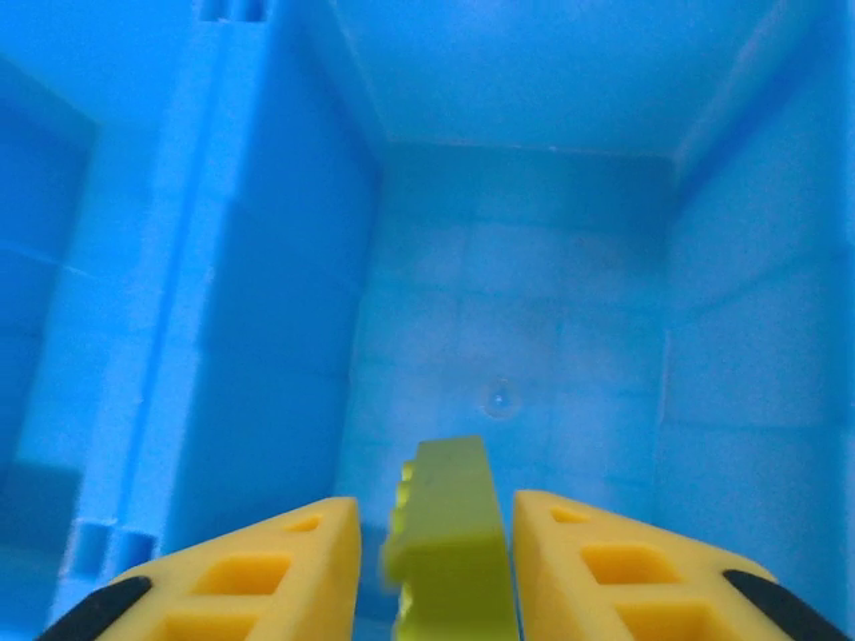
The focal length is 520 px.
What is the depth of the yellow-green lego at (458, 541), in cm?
9.9
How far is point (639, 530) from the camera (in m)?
0.073
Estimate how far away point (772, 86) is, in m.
0.139
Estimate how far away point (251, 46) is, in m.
0.129
